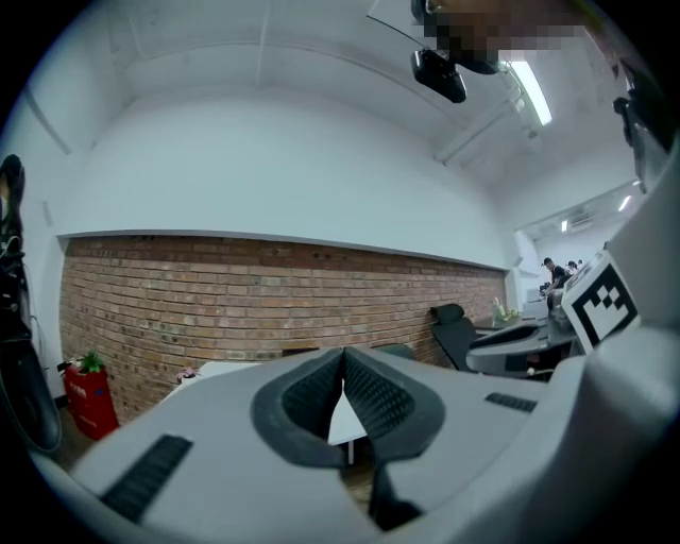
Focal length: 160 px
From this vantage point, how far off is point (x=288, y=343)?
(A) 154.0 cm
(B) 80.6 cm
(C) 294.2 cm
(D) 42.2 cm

B

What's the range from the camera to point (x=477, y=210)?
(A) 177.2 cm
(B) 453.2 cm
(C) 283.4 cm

A

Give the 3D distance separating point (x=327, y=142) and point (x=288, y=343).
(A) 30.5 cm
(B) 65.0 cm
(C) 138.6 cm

C

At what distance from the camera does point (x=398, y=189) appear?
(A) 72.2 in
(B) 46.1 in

B

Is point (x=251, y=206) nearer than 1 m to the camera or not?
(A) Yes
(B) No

A

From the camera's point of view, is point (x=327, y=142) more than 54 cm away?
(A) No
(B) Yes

B

